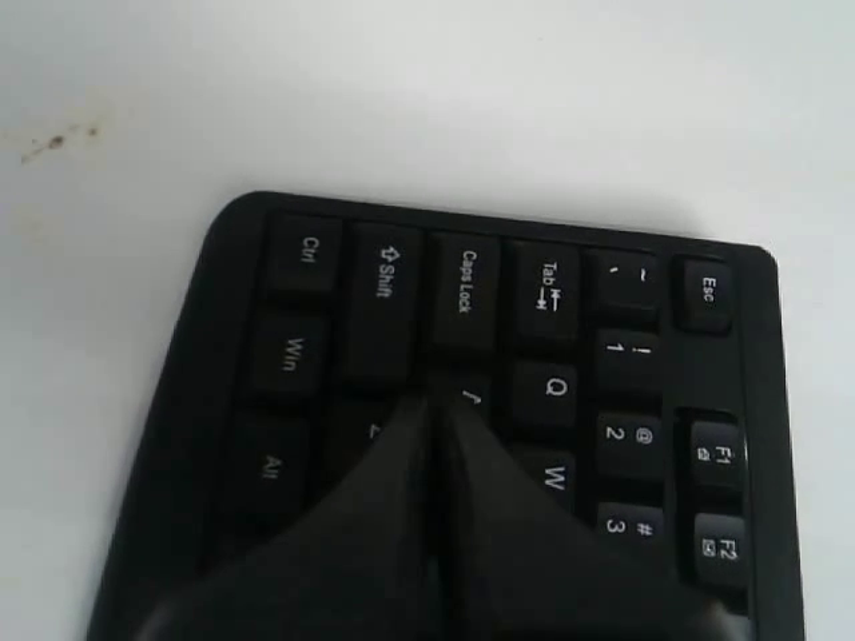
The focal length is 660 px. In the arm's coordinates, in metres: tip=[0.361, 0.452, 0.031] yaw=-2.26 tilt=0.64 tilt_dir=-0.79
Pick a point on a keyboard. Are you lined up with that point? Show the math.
Keyboard: pixel (619, 354)
Spot straight below the gripper: (417, 479)
Gap right in the picture ≈ 0.044 m
Gap up in the picture ≈ 0.028 m
Picture right, in the arm's axes = (cos(yaw), sin(yaw)) = (cos(-2.26), sin(-2.26)) = (-0.636, -0.772)
Picture up, in the arm's axes = (-sin(yaw), cos(yaw)) = (0.772, -0.636)
Move = gap right · picture right + gap up · picture up = 0.044 · (-0.636, -0.772) + 0.028 · (0.772, -0.636) = (-0.006, -0.052) m
Goal = tip + move = (0.361, 0.452) + (-0.006, -0.052) = (0.355, 0.400) m
Distance to move = √((-0.006)² + (-0.052)²) = 0.052 m
Lined up (within 0.02 m)? 0.052 ≥ 0.02, so no
